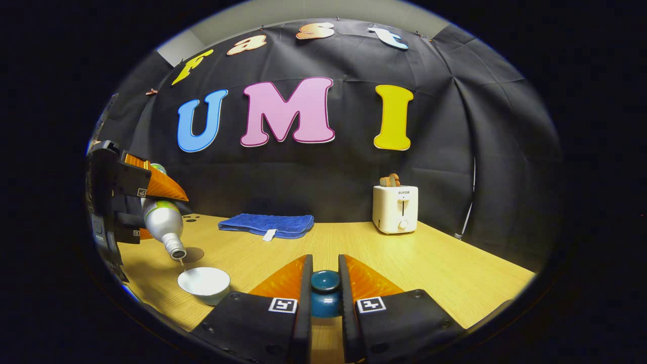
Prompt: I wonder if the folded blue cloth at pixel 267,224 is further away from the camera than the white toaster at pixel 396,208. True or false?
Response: True.

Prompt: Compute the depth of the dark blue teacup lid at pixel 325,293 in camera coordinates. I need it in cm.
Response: 9.1 cm.

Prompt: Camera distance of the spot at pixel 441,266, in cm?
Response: 22.8 cm.

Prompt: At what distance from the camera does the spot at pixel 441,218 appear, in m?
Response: 0.556 m.

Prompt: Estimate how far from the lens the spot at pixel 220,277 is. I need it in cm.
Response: 15.5 cm.

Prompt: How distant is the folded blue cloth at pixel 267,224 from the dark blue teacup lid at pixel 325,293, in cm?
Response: 54.3 cm.

